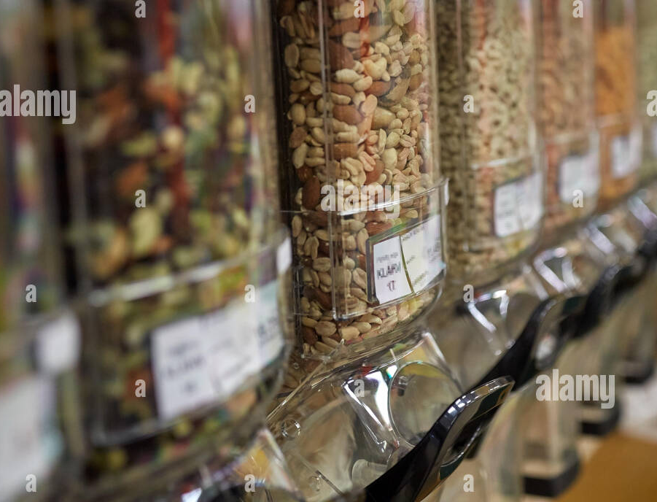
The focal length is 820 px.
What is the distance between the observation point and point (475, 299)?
701 mm

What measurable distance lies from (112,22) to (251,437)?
216 millimetres

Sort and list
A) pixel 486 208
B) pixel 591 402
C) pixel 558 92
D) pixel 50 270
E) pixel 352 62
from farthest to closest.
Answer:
pixel 591 402 → pixel 558 92 → pixel 486 208 → pixel 352 62 → pixel 50 270

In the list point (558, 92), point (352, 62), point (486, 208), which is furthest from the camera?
point (558, 92)

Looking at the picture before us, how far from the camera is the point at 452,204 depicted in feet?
2.21

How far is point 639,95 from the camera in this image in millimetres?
1018

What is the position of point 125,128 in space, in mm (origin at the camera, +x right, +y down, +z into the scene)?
(-80, -49, 325)

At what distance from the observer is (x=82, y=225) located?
326 millimetres

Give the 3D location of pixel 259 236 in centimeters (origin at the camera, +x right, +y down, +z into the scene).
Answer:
(-3, -1, 39)

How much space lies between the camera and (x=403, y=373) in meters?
0.57

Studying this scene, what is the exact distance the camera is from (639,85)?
1.02 metres

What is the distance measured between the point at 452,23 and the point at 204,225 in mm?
381

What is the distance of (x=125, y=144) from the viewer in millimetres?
326

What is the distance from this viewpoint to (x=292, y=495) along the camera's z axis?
45 centimetres

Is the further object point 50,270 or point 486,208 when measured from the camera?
point 486,208

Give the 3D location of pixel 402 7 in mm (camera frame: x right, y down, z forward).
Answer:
(48, -158, 525)

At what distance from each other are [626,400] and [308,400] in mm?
964

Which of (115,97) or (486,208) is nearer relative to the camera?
(115,97)

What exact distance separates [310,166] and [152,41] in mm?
191

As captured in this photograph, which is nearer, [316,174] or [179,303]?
[179,303]

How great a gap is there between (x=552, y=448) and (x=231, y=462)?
1.97 ft

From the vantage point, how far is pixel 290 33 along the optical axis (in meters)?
0.49

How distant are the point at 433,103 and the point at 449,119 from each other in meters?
0.08
